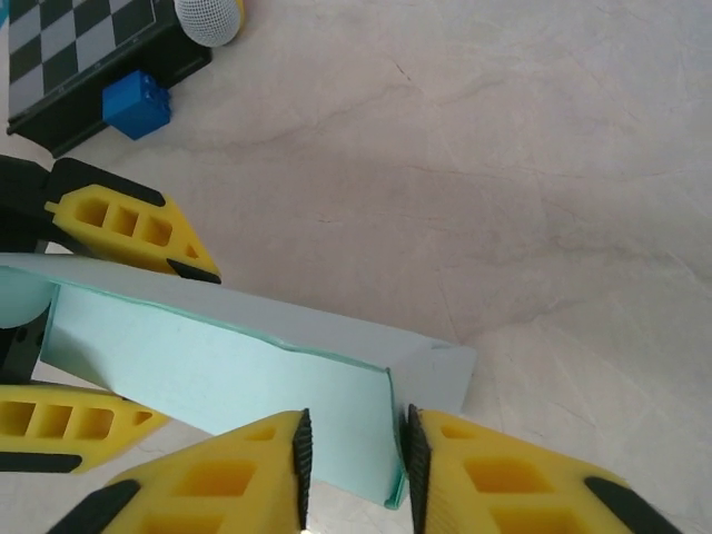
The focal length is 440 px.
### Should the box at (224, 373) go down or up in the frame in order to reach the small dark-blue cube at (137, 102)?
up

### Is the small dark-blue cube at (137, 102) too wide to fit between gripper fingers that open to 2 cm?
yes

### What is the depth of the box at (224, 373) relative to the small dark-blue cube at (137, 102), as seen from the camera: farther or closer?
closer

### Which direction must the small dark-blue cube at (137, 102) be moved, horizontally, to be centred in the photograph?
right

